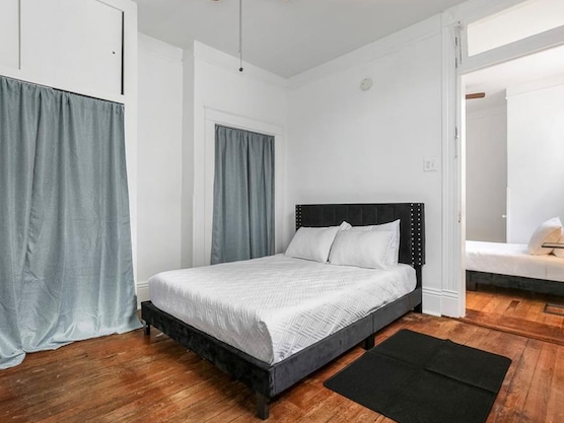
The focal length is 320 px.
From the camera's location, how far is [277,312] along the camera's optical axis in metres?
1.71

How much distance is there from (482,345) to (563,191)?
349cm

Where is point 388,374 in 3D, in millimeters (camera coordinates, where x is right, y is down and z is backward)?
(651, 1006, -1992)

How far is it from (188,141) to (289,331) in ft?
8.61

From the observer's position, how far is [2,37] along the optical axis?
7.15 ft

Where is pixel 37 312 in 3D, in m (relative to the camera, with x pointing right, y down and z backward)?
(-1.81, 0.75, -2.33)

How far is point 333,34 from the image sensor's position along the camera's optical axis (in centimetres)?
337

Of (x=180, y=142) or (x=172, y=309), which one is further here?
(x=180, y=142)

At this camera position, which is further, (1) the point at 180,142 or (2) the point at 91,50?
(1) the point at 180,142

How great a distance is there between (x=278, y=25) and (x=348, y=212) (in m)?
2.08

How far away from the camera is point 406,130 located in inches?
131

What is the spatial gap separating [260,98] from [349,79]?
117 centimetres

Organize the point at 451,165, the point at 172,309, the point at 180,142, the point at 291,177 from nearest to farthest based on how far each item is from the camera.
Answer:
the point at 172,309 → the point at 451,165 → the point at 180,142 → the point at 291,177

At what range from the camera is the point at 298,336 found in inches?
69.1

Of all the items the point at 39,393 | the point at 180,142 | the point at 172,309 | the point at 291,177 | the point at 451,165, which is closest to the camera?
the point at 39,393

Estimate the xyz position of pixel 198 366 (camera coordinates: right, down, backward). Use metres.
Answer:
(-0.56, 1.03, -2.11)

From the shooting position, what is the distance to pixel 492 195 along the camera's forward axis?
5.68m

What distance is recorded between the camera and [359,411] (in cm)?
166

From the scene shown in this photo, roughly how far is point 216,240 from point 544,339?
3110 millimetres

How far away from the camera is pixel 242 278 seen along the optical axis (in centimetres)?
245

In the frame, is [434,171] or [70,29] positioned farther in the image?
[434,171]

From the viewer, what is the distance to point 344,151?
385 centimetres

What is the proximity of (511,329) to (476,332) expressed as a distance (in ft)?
1.06
